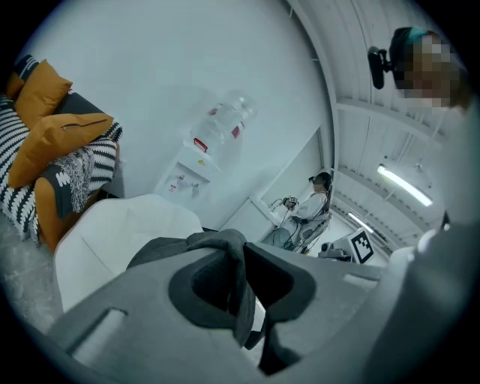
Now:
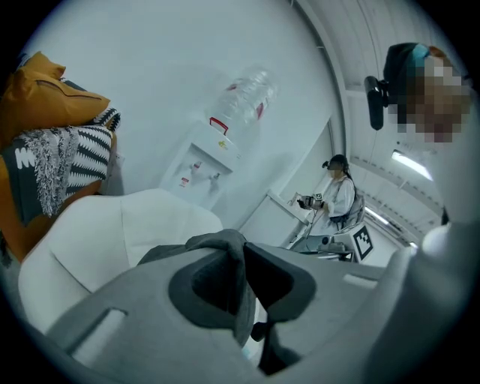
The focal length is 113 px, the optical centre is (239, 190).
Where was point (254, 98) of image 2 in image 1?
[230, 123]
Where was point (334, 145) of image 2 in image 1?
[322, 153]
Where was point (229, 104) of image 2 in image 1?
[208, 129]
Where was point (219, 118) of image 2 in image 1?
[200, 139]
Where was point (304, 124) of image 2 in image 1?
[287, 136]
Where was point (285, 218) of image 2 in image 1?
[261, 220]
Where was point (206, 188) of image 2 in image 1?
[190, 193]
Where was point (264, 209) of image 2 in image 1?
[243, 212]
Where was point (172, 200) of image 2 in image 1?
[163, 203]
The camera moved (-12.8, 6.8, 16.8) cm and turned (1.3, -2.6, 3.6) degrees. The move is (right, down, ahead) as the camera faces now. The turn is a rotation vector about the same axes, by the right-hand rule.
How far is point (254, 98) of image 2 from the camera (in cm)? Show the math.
In image 1: (230, 123)
Lens distortion: too large to triangulate
Depth ≈ 47.6 cm
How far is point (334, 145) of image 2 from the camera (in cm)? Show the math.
In image 1: (322, 153)
Lens distortion: too large to triangulate
Depth ≈ 207.0 cm
